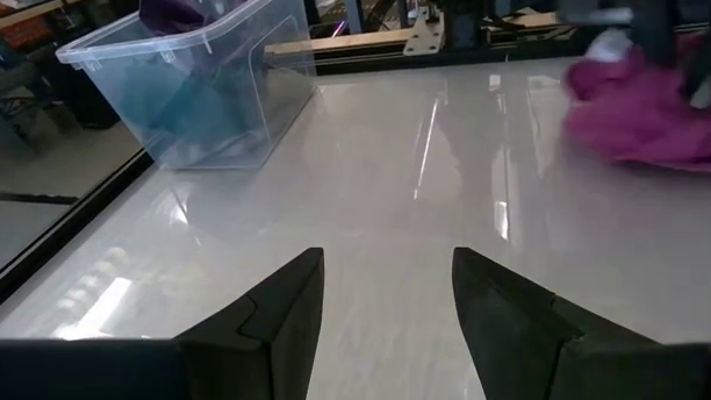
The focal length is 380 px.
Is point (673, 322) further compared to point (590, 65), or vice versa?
point (590, 65)

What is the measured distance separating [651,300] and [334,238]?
211mm

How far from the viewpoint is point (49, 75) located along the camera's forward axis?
2.861 m

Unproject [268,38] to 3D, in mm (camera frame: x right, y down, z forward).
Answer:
(-96, -179, 418)

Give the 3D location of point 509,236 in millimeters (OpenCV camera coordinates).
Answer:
(111, 26, 270)

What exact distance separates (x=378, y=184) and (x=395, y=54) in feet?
0.910

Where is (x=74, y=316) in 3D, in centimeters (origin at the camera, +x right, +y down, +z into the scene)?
(-22.2, 9.3, 29.6)

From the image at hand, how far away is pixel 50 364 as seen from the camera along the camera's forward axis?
0.034 meters

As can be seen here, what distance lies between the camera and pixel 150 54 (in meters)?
0.326

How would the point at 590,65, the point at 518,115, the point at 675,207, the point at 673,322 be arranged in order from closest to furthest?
the point at 673,322
the point at 675,207
the point at 590,65
the point at 518,115

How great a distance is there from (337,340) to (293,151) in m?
0.242

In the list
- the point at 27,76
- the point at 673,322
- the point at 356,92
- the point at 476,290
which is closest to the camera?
the point at 476,290

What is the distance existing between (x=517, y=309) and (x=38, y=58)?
380.3 cm

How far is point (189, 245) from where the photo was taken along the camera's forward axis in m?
0.334

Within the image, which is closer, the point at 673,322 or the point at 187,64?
the point at 673,322

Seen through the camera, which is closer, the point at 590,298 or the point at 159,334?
the point at 590,298

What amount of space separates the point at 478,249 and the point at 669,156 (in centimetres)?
15.7

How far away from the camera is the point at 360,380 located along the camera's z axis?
0.213m

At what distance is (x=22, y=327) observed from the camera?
0.980 ft

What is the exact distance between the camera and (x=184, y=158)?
1.415 feet

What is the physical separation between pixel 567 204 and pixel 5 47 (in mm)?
3839

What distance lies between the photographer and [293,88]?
0.481 meters

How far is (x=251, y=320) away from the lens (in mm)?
64
